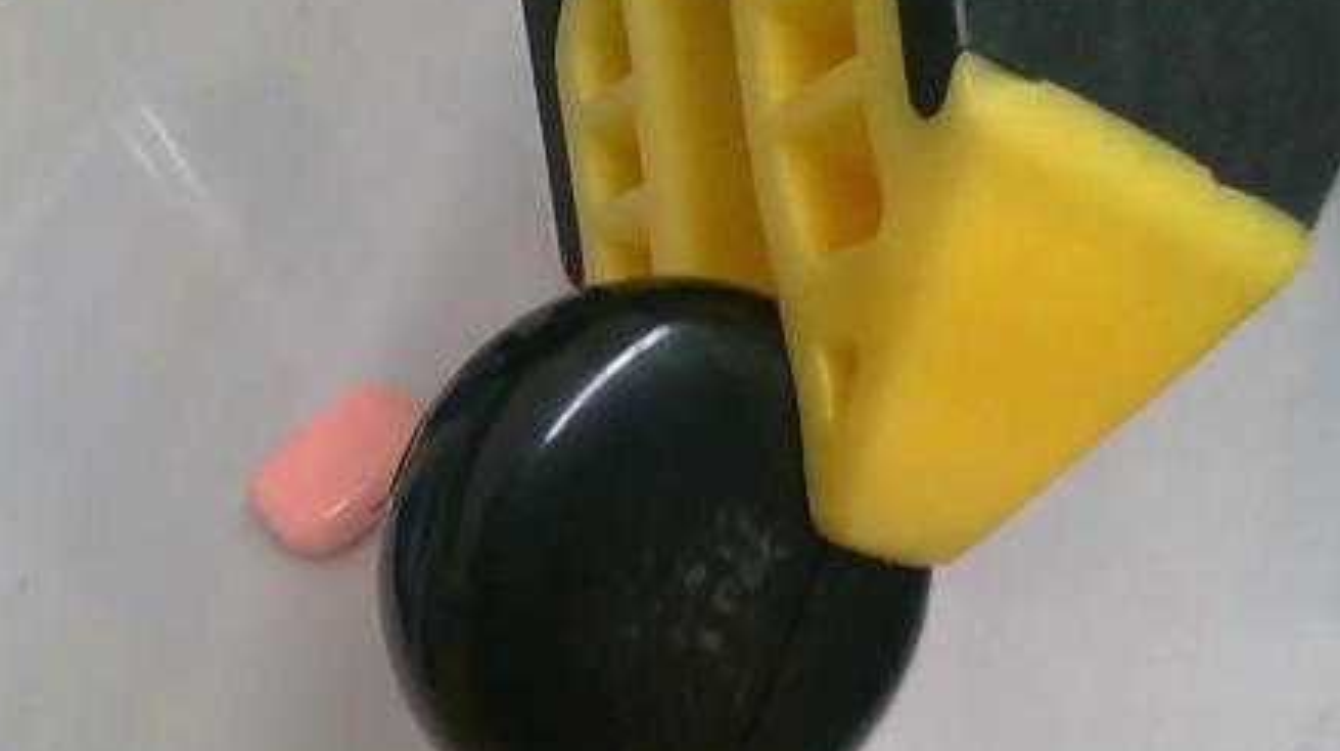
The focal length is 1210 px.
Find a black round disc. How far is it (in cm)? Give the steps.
Pixel: (633, 639)
Edge pixels: (411, 705), (801, 479)
Span in the image = √((801 - 411)² + (705 - 479)²) = 451 px
Physical span ≈ 3.6 cm
Distance = focal length × physical span / span in the image = 1210 × 3.6 / 451 = 9.7 cm
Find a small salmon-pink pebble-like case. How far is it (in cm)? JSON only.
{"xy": [320, 491], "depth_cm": 37.6}
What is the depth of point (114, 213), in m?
0.521
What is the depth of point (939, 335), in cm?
8.7
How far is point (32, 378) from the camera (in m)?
0.468
